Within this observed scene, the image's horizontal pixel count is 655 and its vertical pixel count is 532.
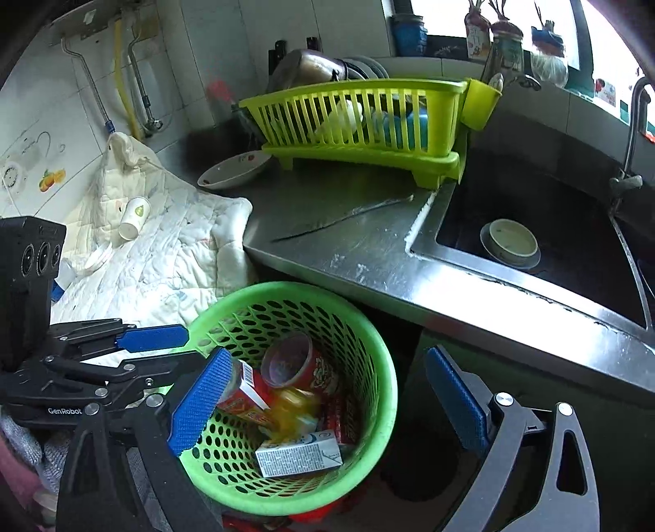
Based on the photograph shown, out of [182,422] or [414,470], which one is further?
[414,470]

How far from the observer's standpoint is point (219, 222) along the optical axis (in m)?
0.361

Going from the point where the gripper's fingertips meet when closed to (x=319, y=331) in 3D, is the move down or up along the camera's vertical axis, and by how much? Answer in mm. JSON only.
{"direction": "down", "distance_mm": 37}

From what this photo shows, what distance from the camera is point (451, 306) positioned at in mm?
220

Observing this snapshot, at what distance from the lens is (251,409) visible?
0.948 feet

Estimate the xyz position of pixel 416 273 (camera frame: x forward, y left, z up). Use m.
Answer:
(0.255, -0.095, 0.006)

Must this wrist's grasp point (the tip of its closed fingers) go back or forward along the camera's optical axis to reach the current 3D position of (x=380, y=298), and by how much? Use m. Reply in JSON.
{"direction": "forward", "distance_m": 0.125}

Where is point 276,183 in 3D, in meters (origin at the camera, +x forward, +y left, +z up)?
(0.458, 0.097, 0.184)

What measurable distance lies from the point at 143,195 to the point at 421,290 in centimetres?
68.6

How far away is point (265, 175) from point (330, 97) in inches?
9.17

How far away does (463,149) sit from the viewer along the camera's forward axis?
37.8cm

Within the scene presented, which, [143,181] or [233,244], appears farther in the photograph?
[143,181]

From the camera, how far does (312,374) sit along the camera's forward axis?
30.9cm

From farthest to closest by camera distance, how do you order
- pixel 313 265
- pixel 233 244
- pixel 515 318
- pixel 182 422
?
pixel 233 244
pixel 313 265
pixel 515 318
pixel 182 422

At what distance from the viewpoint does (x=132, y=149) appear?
1.443ft

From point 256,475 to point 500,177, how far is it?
2.440 ft

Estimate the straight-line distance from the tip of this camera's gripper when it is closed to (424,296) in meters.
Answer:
0.143

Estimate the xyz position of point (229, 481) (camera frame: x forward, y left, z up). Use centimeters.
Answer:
(18.3, 10.1, -21.1)

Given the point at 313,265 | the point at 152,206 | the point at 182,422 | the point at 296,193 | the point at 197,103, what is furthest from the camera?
the point at 197,103

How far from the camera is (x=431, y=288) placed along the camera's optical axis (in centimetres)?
23.8

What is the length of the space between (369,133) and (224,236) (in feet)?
0.888

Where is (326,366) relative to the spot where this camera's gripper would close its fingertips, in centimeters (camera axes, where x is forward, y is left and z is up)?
(21.1, 0.1, -8.8)

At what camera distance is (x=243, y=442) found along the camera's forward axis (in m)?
0.317

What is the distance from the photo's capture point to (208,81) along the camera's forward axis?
51.5 centimetres

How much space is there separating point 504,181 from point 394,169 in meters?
0.306

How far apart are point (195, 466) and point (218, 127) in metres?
0.792

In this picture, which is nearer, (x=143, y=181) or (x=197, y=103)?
(x=143, y=181)
